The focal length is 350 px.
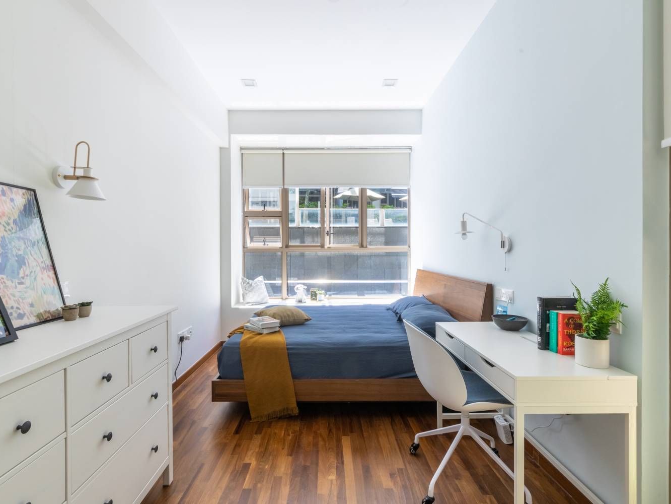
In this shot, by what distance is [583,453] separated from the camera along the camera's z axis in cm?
175

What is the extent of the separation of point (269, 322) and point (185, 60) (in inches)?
92.1

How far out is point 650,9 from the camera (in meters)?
1.42

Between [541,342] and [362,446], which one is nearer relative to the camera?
[541,342]

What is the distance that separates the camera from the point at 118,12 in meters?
2.04

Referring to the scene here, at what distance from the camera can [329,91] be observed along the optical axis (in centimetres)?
386

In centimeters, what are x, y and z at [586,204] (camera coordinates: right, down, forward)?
(120, -22, 173)

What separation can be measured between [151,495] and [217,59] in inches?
130

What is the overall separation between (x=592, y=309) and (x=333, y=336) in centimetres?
175

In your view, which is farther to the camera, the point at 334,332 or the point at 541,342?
the point at 334,332

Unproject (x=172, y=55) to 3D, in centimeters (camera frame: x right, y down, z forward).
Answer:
(-128, -154, 274)

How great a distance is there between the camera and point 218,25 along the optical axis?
8.84 ft

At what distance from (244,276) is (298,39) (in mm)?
3081

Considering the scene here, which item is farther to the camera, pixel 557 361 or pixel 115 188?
pixel 115 188

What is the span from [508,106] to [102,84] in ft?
8.36

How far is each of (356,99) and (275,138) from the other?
3.76ft

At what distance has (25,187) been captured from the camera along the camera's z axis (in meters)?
1.53

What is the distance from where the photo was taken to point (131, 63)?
7.74 ft

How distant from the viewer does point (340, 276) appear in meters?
5.00

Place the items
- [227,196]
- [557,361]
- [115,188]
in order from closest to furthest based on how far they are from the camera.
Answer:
1. [557,361]
2. [115,188]
3. [227,196]

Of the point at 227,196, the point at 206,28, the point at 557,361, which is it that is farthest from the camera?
the point at 227,196

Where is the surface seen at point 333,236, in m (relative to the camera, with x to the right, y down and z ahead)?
(-0.03, -0.21, 4.99)

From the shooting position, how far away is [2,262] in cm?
136
